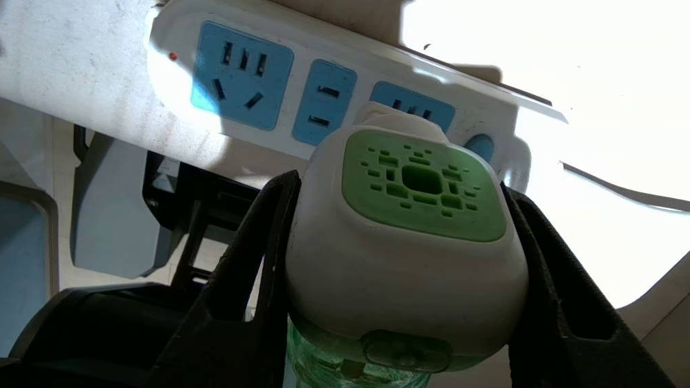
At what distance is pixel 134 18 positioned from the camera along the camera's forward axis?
0.19 meters

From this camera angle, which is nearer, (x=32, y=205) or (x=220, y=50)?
(x=220, y=50)

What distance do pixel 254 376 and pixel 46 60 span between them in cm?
20.0

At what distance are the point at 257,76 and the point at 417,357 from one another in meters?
0.13

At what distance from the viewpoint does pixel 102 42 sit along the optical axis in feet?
0.65

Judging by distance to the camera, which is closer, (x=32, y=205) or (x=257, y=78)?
(x=257, y=78)

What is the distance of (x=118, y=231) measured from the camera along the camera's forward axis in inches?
33.45

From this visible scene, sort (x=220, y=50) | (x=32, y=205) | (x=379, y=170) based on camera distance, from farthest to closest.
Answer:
(x=32, y=205) > (x=220, y=50) > (x=379, y=170)

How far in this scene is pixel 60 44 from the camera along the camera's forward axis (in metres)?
0.20

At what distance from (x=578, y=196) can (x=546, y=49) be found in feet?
0.27

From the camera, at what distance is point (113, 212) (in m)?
0.82

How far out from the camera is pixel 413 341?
0.08 m

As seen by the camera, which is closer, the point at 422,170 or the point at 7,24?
the point at 422,170

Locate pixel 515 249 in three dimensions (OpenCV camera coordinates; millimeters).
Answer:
(34, 11, 86)

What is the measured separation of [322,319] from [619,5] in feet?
0.60

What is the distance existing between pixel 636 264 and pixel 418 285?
23.2cm

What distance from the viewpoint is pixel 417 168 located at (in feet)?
0.32

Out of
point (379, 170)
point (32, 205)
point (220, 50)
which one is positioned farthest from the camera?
point (32, 205)

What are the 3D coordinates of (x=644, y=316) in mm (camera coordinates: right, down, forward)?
(916, 375, 1305)

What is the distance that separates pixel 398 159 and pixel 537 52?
0.13 m

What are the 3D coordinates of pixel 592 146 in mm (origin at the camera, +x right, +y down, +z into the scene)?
(121, -23, 212)

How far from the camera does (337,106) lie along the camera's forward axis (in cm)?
18.0

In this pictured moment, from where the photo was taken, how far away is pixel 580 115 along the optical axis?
0.20m
